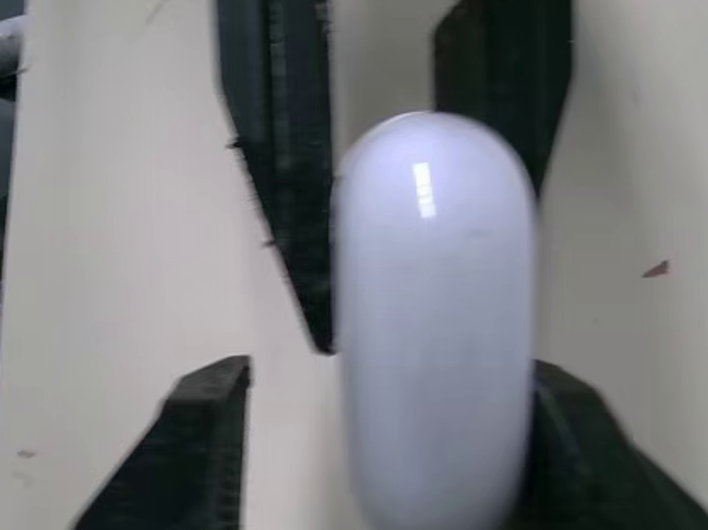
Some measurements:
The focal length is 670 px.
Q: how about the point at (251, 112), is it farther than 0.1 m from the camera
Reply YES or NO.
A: NO
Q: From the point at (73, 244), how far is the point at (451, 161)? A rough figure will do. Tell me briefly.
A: About 0.14 m apart.
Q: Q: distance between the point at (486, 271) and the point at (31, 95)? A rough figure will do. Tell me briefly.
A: About 0.17 m apart.
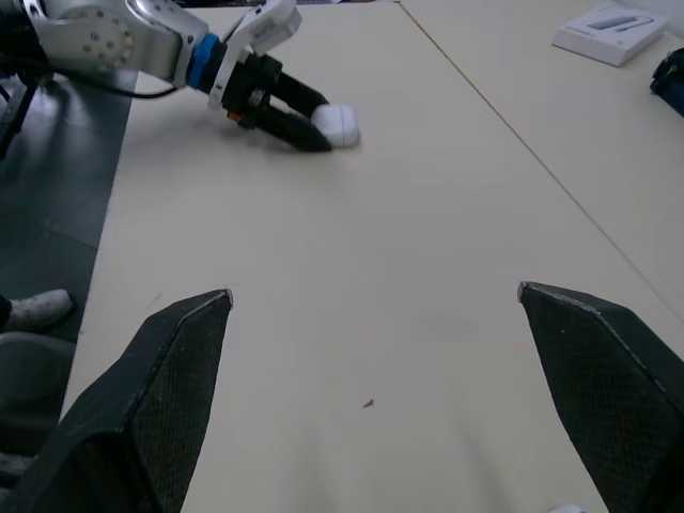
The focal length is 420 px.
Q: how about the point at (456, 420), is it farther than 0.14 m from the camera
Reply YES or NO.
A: YES
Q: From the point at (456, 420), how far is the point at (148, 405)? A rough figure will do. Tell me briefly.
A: About 0.21 m apart.
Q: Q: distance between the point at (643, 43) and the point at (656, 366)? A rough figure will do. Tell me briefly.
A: About 0.68 m apart.
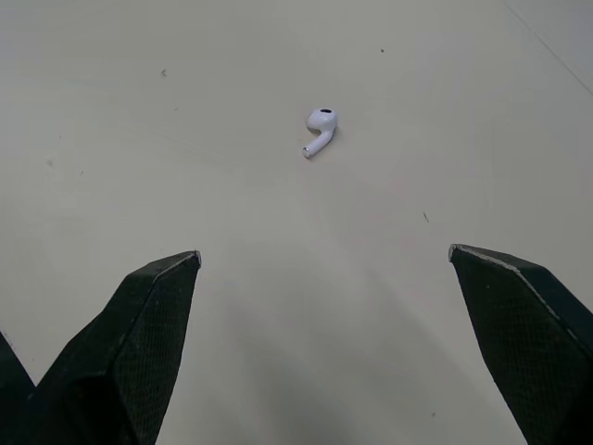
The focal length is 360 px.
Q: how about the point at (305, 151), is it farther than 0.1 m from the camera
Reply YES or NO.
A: YES
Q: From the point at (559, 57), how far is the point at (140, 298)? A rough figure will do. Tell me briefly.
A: About 0.34 m apart.
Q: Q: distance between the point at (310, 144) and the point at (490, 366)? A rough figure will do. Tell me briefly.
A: About 0.15 m apart.
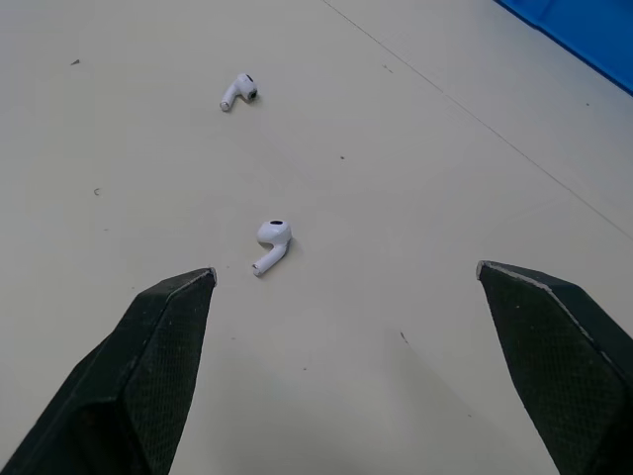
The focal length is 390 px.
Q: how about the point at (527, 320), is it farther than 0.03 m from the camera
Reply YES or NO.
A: YES
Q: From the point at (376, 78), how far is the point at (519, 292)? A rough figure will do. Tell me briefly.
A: About 0.26 m apart.
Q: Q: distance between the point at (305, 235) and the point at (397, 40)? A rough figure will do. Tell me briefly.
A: About 0.24 m apart.
